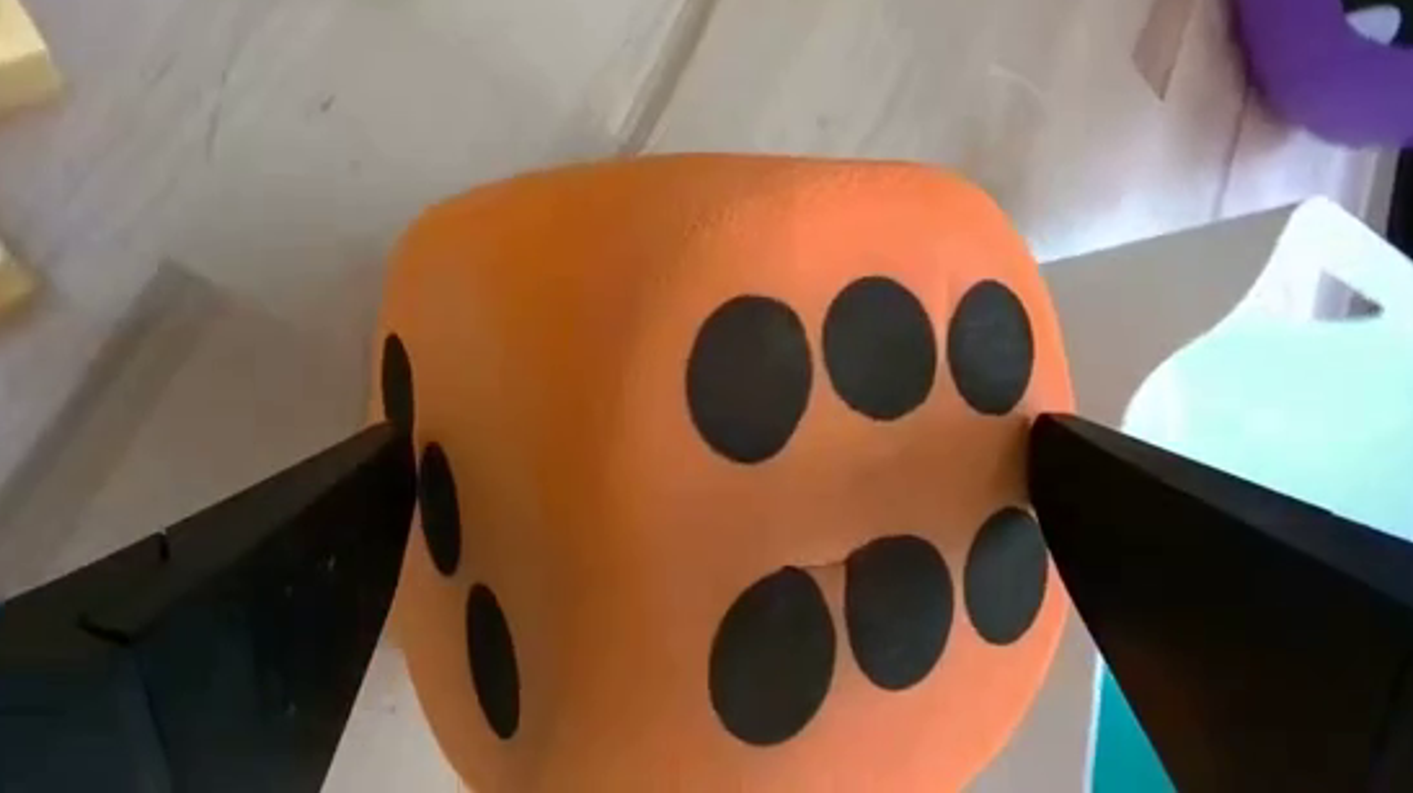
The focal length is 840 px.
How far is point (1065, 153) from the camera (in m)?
0.255
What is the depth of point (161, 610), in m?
0.061
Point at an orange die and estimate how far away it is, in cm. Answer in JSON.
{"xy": [706, 458], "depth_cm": 8.1}
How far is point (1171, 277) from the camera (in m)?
0.160
